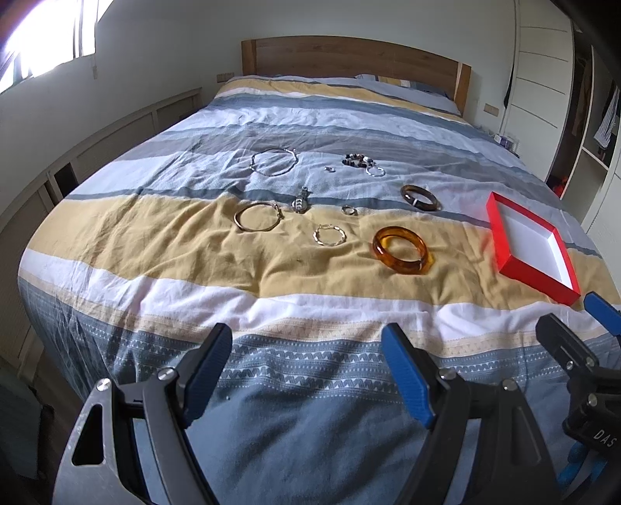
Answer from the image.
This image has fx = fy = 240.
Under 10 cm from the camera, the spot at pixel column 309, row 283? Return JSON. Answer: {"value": false}
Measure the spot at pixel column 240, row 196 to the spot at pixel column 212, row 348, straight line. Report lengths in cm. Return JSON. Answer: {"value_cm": 32.1}
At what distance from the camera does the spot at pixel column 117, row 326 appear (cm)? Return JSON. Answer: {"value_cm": 20.0}
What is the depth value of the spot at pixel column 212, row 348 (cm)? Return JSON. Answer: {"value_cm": 8.8}
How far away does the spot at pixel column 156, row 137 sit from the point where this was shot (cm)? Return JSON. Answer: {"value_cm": 66.0}
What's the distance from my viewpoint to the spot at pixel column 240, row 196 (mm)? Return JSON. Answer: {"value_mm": 368}
